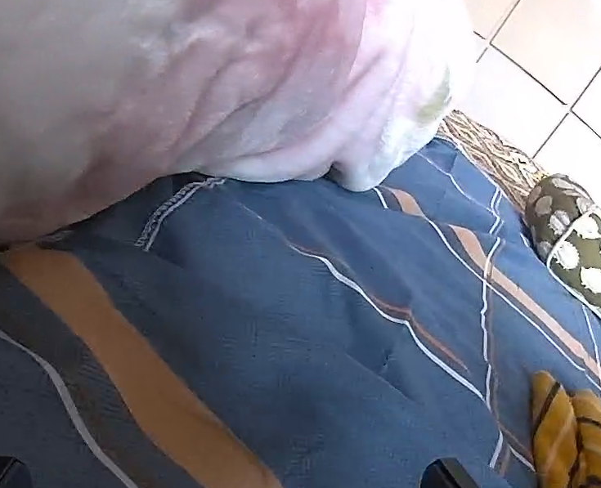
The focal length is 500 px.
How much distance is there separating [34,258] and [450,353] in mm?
230

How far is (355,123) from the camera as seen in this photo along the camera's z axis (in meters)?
0.296

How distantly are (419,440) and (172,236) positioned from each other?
0.490ft

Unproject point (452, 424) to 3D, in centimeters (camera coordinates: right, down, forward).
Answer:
(8.1, 9.0, 24.2)

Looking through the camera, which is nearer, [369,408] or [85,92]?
[85,92]

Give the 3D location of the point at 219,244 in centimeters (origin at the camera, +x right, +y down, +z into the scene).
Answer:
(-3.9, 0.0, 24.2)

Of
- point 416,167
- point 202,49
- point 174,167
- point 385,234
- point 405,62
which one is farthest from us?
point 416,167

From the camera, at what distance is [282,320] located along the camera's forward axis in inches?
8.93

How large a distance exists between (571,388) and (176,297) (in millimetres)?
363

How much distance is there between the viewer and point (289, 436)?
18.4cm

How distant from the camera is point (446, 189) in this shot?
0.563 m

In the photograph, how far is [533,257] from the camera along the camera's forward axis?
589 millimetres

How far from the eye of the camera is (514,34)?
71.51 inches

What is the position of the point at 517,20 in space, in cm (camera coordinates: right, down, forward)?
(90.1, -93.7, 179.0)

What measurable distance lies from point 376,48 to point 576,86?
199.4cm

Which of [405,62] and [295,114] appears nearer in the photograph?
[295,114]

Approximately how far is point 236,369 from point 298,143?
0.143 metres

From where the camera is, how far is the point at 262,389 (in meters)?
0.193

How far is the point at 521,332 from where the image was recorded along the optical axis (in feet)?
1.338

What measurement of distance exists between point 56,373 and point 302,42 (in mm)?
147

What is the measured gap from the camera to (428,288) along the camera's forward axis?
0.359 m

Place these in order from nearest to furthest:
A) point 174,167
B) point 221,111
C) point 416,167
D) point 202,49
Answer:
1. point 202,49
2. point 221,111
3. point 174,167
4. point 416,167

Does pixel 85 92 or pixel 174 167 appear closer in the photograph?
pixel 85 92
